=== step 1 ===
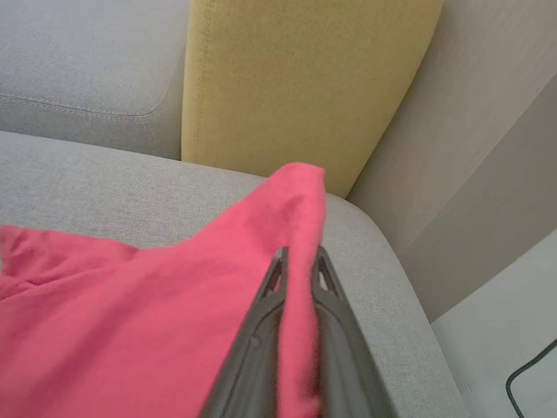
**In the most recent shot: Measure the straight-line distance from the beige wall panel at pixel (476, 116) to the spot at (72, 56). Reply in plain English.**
Around 59.7 centimeters, point to point.

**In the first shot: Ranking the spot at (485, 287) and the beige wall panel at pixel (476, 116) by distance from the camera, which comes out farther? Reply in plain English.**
The spot at (485, 287) is farther.

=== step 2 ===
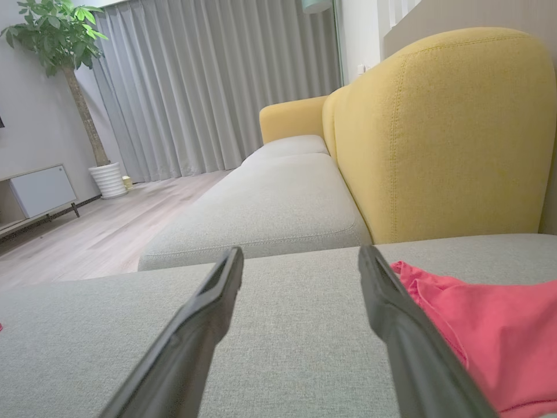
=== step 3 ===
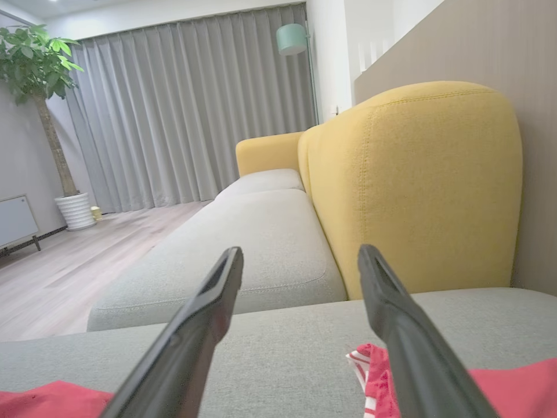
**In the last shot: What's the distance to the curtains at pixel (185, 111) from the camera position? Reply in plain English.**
369.5 centimeters from the camera.

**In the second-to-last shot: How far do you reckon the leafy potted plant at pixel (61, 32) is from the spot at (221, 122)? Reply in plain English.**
My estimate is 172.9 centimeters.

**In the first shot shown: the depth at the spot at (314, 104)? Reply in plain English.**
It's about 40.3 centimeters away.

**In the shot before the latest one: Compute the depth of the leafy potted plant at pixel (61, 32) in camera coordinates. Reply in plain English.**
I'd estimate 288.0 centimeters.

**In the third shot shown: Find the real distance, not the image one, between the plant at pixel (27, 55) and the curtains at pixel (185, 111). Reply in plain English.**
Roughly 151.3 centimeters.

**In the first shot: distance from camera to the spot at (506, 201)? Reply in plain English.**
35.3 centimeters, roughly.

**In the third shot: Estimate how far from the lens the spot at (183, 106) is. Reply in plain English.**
368.1 centimeters or so.

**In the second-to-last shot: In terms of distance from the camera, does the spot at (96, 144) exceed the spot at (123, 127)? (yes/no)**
No

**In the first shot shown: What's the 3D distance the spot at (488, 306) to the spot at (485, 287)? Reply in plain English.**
I'd say 3.7 centimeters.

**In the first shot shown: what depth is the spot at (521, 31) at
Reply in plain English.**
Around 28.5 centimeters.

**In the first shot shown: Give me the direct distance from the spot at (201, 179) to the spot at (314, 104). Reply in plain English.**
Looks like 18.9 centimeters.

